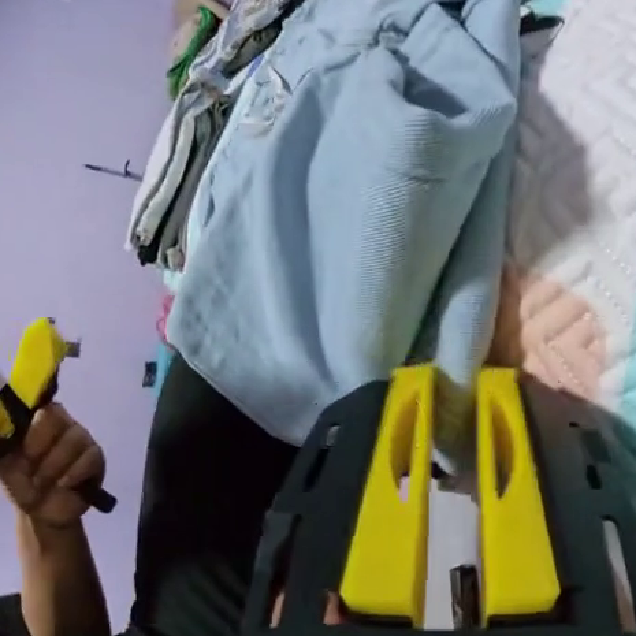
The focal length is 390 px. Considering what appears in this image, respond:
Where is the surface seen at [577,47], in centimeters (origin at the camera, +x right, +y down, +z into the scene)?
(9.3, -11.8, 11.6)

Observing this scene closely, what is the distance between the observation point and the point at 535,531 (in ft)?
0.18

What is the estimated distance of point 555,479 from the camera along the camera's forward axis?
0.07 m

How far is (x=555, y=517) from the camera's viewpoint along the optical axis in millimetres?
57

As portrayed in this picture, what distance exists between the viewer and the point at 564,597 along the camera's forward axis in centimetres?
4.4

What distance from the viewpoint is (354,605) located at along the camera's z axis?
0.05m

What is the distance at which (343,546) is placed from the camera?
0.07 meters

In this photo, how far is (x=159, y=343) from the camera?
2779 mm

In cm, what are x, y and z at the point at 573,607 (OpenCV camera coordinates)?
(3.8, 4.7, 4.1)

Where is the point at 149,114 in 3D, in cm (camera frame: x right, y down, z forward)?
(-110.2, -123.2, 222.4)

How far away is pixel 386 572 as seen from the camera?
0.06m

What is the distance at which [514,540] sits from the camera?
0.06 meters
